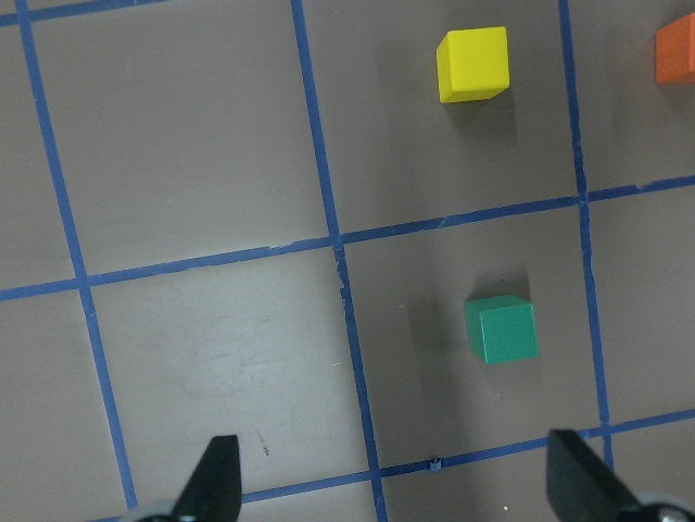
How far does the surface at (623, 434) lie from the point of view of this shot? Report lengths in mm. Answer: 519 mm.
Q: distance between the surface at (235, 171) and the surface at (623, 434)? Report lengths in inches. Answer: 18.6 in.
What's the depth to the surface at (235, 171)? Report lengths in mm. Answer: 467 mm.
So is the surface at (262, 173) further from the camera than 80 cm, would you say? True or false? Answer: False.
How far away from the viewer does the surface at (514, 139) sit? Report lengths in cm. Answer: 47.9 cm.
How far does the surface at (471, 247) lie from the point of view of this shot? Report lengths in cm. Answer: 48.8 cm.
